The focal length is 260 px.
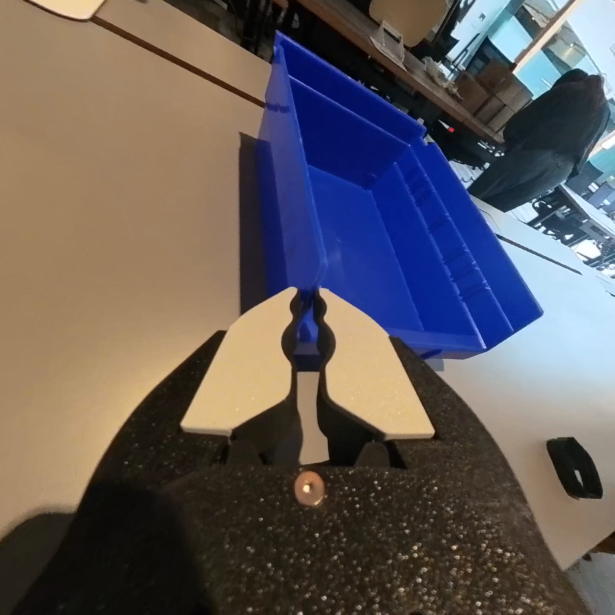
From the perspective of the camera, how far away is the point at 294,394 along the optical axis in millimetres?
75

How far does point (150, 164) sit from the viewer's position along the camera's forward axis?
229 millimetres

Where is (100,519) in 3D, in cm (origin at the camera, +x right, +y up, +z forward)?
(-3.8, -3.9, 4.7)

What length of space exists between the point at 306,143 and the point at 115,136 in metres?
0.200

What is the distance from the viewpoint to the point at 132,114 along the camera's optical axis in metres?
0.248

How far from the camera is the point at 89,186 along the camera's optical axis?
0.192 meters

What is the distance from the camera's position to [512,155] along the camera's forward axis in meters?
1.651

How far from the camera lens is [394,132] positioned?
332mm

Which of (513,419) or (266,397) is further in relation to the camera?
(513,419)

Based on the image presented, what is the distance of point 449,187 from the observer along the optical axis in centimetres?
30.1

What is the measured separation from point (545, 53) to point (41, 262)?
7.911 m

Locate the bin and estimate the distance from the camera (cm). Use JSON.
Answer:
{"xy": [442, 213], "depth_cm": 29.8}

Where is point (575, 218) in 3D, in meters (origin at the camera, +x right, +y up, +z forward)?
(3.194, 1.060, 3.076)

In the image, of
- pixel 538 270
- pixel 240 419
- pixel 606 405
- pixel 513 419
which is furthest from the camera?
pixel 538 270

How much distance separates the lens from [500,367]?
374 millimetres

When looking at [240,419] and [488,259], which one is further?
[488,259]

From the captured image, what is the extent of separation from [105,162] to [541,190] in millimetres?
2337

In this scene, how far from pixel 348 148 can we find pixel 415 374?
0.345 meters
